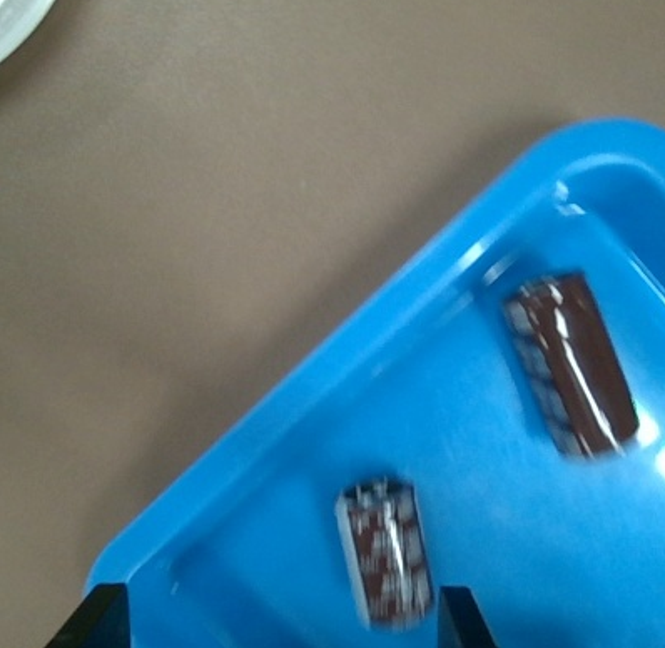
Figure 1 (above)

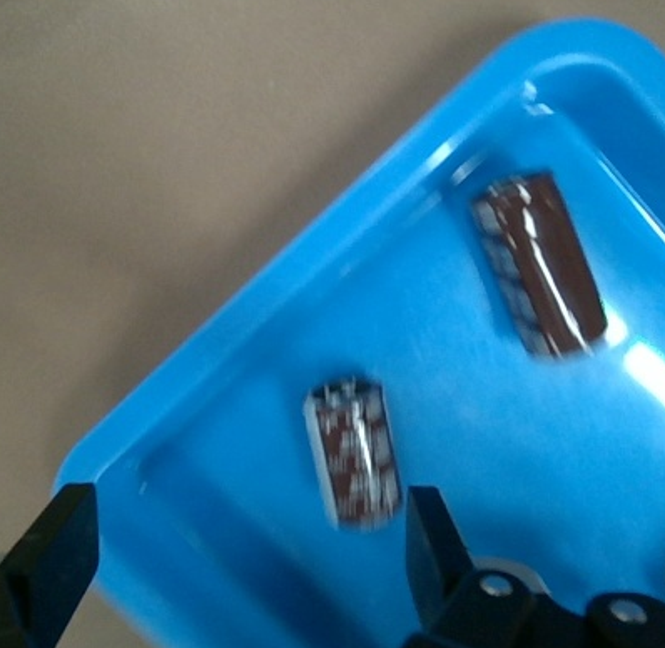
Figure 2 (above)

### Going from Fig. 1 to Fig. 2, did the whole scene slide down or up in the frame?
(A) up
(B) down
A

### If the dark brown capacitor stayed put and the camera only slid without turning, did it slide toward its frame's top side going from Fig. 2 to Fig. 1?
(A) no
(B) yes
B

